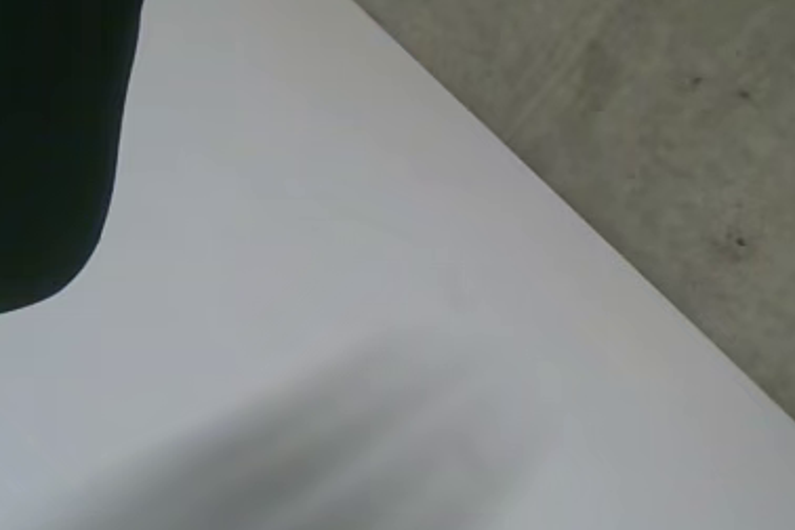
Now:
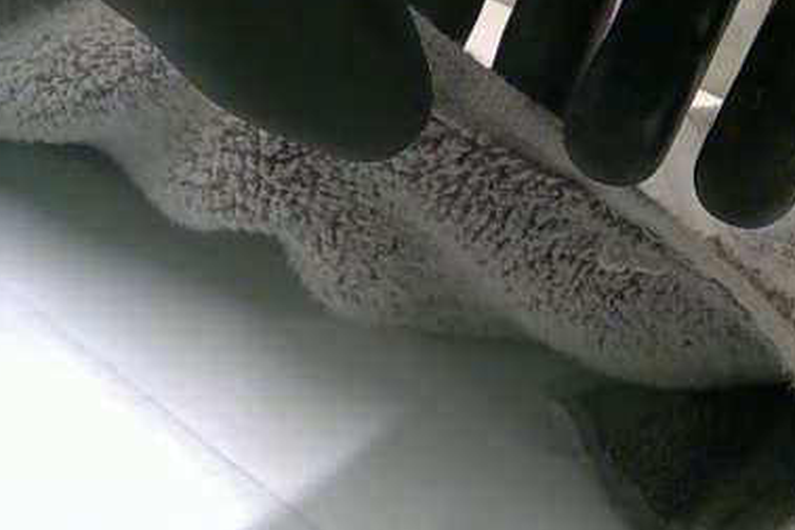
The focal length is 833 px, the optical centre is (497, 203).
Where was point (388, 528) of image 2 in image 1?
out of view
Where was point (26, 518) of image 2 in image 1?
out of view
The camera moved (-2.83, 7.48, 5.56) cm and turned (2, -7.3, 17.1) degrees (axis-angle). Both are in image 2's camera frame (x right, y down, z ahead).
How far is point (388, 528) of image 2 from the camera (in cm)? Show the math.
Same point in image 1: out of view, so can't triangulate
Estimated depth ≈ 18.5 cm
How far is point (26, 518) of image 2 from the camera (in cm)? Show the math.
Same point in image 1: out of view, so can't triangulate
Estimated depth ≈ 16.1 cm
